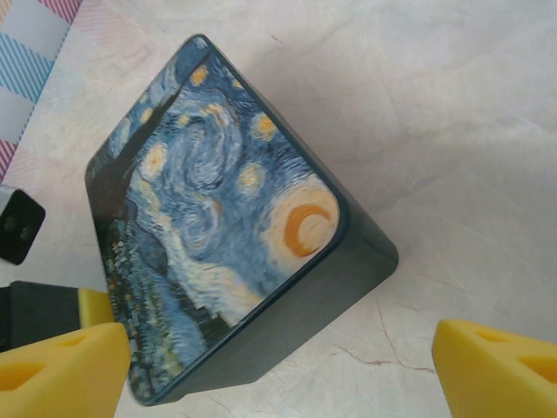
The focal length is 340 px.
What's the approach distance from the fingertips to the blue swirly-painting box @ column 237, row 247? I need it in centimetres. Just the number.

5.2

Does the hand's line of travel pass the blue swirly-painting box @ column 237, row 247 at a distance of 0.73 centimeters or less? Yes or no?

no

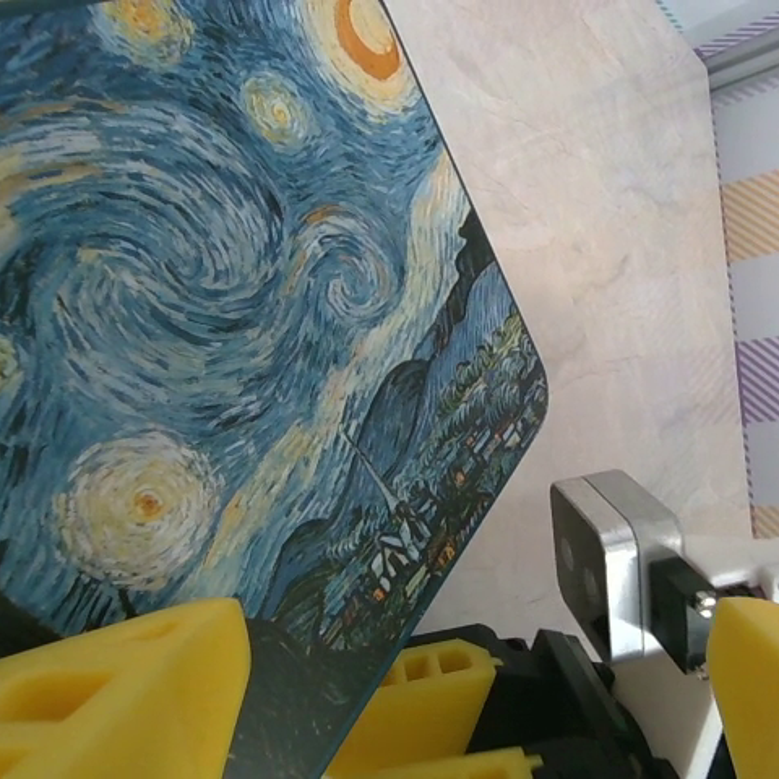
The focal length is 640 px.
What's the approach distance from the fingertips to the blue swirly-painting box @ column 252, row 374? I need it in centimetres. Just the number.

3.2

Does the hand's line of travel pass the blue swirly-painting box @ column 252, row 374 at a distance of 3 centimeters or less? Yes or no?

no

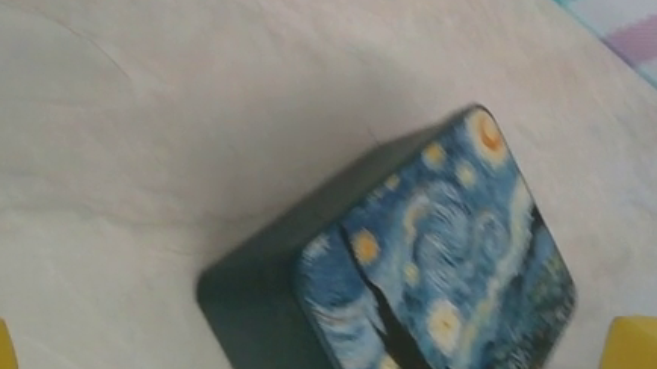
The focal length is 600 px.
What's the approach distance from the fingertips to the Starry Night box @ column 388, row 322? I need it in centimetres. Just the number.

10.8

